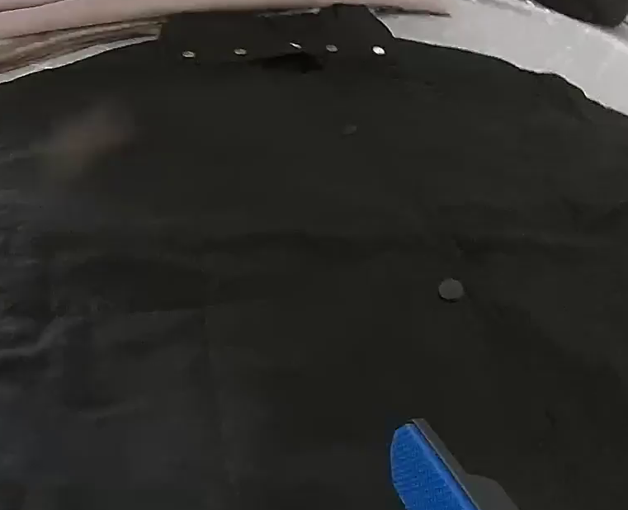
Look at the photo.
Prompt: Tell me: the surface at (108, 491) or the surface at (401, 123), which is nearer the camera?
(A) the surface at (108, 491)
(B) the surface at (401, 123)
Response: (A) the surface at (108, 491)

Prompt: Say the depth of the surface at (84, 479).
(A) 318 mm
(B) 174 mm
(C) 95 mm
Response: (B) 174 mm

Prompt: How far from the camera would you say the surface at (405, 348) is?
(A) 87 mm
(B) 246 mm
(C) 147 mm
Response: (B) 246 mm

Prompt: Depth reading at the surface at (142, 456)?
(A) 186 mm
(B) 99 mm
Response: (A) 186 mm

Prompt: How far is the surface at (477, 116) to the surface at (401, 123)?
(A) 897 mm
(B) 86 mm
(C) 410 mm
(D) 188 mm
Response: (B) 86 mm

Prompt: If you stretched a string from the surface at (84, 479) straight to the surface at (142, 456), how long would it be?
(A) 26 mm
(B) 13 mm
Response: (A) 26 mm

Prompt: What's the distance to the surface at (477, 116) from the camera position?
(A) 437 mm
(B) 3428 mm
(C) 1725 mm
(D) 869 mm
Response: (A) 437 mm

